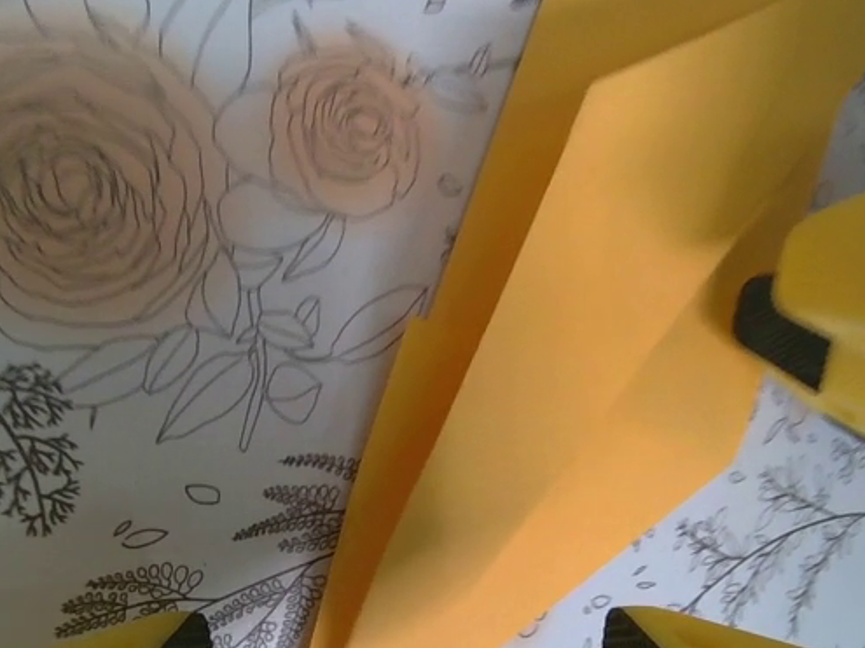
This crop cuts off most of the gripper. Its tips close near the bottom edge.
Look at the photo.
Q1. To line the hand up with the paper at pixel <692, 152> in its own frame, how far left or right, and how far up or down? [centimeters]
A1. right: 4.9 centimeters / up: 5.8 centimeters

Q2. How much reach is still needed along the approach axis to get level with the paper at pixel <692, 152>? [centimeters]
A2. roughly 5.3 centimeters

